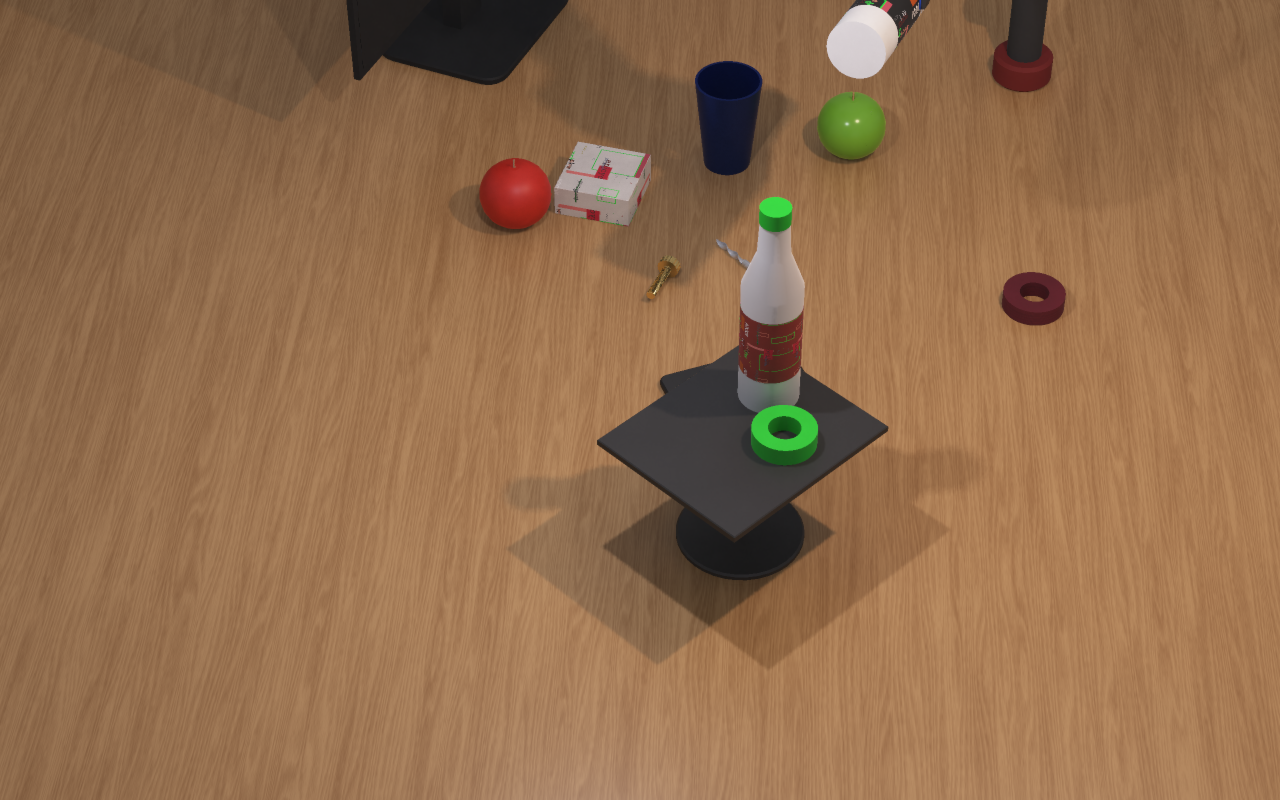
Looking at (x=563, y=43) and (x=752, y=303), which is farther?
(x=563, y=43)

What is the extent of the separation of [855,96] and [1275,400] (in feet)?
2.000

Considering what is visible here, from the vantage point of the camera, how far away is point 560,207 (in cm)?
294.9

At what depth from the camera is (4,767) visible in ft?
7.781

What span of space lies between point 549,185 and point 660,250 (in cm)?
14.5

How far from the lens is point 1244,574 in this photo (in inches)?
100.05

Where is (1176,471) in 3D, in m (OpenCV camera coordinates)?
(0.546, 0.073, 2.647)

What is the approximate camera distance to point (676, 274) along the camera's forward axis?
286.6 centimetres

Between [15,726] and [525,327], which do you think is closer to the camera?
[15,726]

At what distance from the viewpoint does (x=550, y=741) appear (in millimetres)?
2391

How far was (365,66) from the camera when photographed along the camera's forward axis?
9.714ft

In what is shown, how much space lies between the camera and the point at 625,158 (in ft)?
9.742

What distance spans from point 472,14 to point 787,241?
965 millimetres

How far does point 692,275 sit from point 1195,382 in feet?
1.830

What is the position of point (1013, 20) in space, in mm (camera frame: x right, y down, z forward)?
(443, -450, 3081)

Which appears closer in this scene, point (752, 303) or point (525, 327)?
point (752, 303)

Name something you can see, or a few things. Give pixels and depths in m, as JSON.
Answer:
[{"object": "cup", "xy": [727, 114], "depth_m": 2.937}, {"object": "bottle", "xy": [771, 315], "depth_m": 2.421}]

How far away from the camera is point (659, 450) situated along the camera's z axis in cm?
247.1
